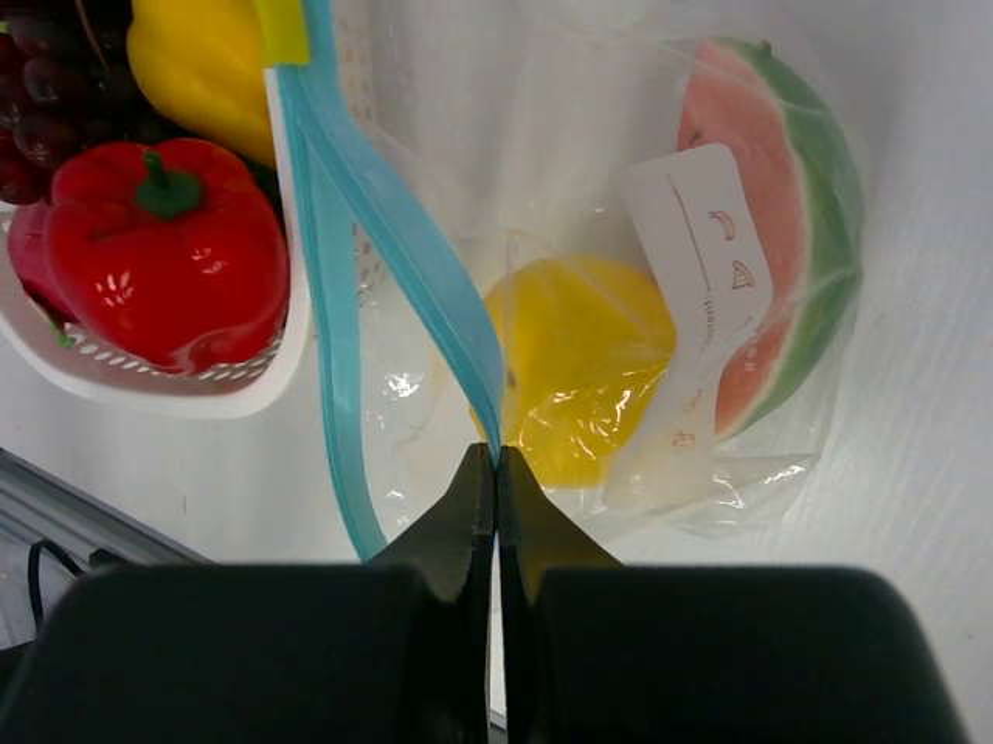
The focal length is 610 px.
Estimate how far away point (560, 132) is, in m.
0.25
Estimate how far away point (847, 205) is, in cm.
21.1
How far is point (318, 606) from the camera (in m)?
0.03
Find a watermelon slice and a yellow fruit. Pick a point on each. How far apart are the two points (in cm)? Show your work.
Watermelon slice: pixel (747, 101), depth ≈ 20.5 cm
Yellow fruit: pixel (584, 324), depth ≈ 20.3 cm
Difference in the image plane ≈ 9.5 cm
Depth difference = 20.5 − 20.3 = 0.2 cm
Total distance = √(difference in the image plane² + depth difference²) = √(9.5² + 0.2²) = 9.5 cm
